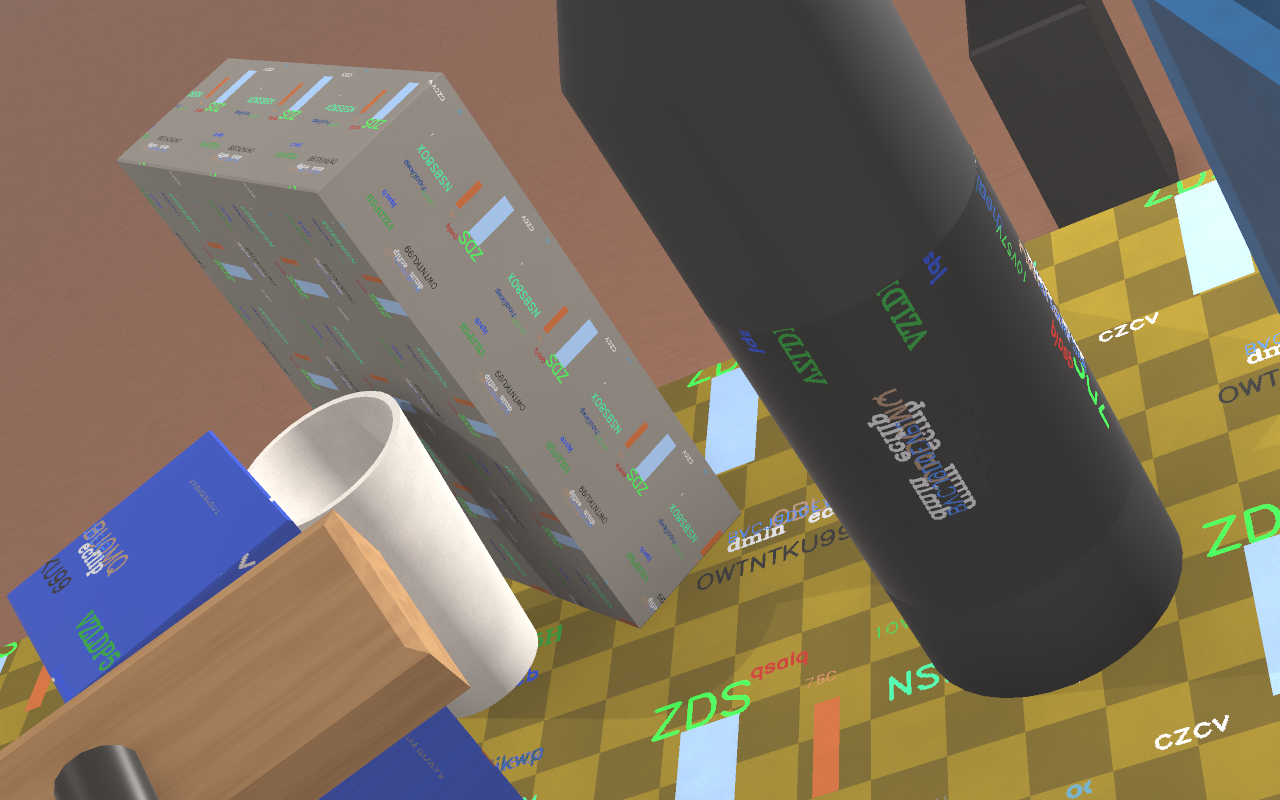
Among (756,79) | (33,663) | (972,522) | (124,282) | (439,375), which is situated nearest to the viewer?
(756,79)

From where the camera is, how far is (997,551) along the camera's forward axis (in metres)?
0.65

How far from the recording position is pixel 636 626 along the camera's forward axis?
2.656 ft

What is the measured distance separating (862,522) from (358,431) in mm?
230

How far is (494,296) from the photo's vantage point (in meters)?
0.75

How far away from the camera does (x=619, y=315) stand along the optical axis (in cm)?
272.4

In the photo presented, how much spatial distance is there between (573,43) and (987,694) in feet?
0.81

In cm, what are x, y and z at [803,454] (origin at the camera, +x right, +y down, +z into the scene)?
(4.7, 1.6, 65.4)

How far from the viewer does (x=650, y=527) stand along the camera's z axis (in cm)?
80.5

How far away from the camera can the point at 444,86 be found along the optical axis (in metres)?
0.73

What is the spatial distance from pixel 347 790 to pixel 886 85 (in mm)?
229

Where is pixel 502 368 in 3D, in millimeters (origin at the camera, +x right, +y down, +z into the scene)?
(-46, -11, 756)

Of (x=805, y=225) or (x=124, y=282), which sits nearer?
(x=805, y=225)

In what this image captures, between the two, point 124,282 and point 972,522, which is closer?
point 972,522

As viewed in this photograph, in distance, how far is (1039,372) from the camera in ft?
2.08

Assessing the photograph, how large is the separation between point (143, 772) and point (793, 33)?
1.047 feet

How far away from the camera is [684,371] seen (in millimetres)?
2554
